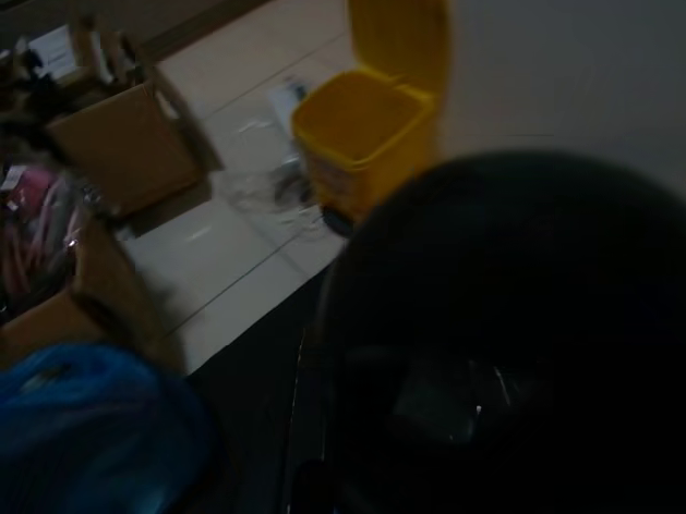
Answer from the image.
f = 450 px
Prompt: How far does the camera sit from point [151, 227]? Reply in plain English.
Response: That's 118.9 cm.

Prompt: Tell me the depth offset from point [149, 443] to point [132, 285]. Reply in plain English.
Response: Approximately 18.0 cm.

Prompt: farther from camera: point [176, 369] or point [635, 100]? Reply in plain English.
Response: Point [176, 369], it's more distant.

